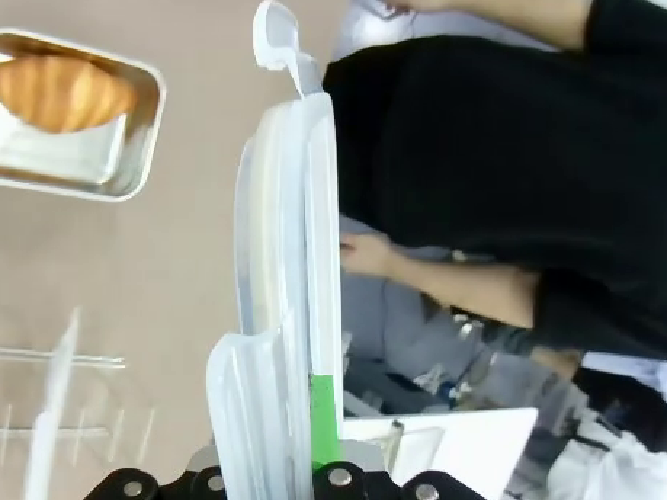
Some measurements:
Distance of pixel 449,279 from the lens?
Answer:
Roughly 0.762 m.
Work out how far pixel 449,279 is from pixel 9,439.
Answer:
Close to 0.615 m.
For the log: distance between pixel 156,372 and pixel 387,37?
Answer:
I get 1.696 m.
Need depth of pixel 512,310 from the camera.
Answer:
Estimated at 0.720 m.
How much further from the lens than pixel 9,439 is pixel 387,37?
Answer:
Something like 1.455 m.
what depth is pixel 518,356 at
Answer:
Roughly 3.429 m.
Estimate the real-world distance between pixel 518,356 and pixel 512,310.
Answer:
The distance is about 2.961 m.
